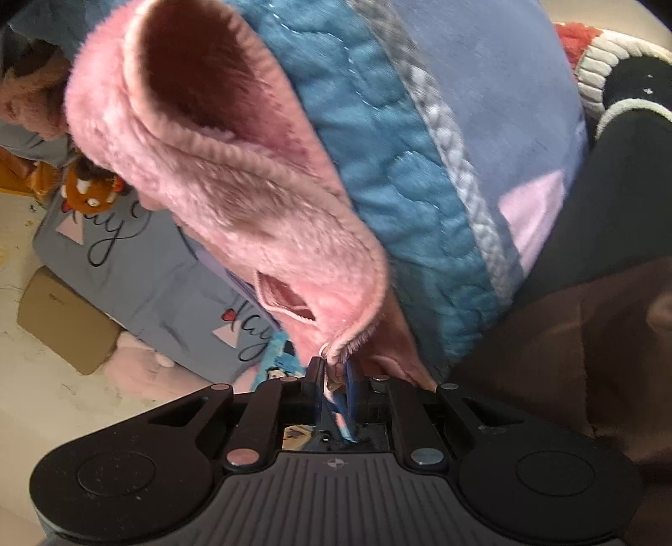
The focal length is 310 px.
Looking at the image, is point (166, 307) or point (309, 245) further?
point (166, 307)

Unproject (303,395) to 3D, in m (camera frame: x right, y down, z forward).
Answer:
(-0.010, 0.033, 0.093)

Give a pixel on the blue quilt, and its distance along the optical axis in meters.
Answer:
[403,198], 0.104 meters

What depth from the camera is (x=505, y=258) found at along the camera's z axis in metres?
0.120

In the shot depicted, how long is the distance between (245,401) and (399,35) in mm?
113

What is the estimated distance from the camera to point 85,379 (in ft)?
2.764

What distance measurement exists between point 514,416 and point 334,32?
0.112m

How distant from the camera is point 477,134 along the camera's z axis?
89 mm

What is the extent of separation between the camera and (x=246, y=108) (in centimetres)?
8.3

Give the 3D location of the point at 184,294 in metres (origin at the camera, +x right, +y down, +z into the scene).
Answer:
(-0.461, 0.008, 0.854)

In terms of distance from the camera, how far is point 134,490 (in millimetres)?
37

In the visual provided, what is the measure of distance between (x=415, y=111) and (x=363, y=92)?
0.054 feet

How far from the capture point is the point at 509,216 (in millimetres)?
113

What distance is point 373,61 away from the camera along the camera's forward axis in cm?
6.8

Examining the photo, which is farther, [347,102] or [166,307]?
[166,307]

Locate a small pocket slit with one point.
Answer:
(290,305)

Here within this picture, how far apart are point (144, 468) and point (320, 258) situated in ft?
0.323

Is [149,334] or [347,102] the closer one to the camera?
[347,102]

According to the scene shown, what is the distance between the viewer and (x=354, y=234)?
11.2 cm
